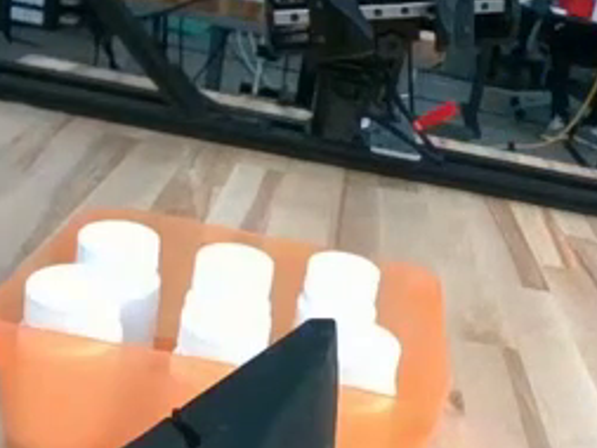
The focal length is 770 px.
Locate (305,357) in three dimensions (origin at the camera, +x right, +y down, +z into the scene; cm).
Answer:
(0.1, 1.6, 9.2)

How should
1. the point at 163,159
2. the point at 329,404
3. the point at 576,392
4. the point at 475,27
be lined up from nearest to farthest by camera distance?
the point at 329,404
the point at 576,392
the point at 475,27
the point at 163,159

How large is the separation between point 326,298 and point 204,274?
0.168 feet

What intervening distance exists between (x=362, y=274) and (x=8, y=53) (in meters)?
0.642

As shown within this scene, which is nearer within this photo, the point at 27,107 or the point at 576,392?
the point at 576,392

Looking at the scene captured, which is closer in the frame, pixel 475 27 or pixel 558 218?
pixel 475 27

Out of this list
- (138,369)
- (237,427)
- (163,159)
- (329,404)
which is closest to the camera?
(237,427)

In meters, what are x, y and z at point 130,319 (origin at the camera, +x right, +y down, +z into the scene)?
(-0.074, 0.043, 0.363)

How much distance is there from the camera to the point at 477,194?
29.70 inches

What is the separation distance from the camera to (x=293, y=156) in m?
0.763

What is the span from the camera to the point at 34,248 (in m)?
0.508

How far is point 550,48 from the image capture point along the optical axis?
11.276 feet

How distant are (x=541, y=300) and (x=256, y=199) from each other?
24.5cm

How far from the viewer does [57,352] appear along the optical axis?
306 mm

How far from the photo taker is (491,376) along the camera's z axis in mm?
444

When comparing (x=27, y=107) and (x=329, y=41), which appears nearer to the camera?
(x=329, y=41)

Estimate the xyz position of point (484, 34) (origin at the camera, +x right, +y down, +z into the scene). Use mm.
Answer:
(139, -141, 559)

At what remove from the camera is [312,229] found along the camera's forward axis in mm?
608

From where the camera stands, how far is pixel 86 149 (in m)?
0.686

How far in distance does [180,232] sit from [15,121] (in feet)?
1.192

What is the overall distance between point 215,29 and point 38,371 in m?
1.418

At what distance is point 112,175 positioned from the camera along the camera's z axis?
2.098 feet

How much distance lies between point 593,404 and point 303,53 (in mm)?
321
